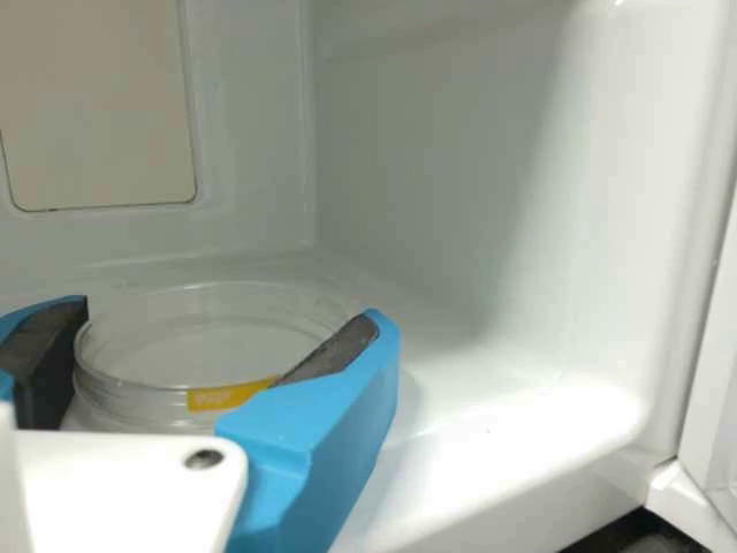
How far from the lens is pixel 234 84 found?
0.305 metres

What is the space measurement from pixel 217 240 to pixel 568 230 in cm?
21.7

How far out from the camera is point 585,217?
172 millimetres

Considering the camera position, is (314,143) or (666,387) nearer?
(666,387)

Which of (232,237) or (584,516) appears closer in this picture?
(584,516)

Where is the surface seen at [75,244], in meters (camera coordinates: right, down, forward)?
(-0.165, -0.017, 0.295)

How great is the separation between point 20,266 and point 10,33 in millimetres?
120

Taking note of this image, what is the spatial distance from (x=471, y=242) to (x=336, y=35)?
0.149m

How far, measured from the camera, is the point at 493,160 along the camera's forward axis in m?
0.206

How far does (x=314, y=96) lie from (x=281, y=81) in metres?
0.021

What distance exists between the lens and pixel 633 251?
159 millimetres

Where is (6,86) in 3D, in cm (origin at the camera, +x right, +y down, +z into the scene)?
(-18.4, -9.6, 26.4)

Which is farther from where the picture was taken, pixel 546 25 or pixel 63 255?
pixel 63 255

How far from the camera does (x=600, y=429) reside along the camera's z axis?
156mm

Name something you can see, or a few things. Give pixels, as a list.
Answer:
- clear petri dish (173, 345)
- yellow label (227, 396)
- white chamber floor (461, 403)

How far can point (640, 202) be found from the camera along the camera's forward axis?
6.11 inches

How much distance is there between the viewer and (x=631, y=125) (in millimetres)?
154

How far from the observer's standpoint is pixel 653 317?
6.18 inches
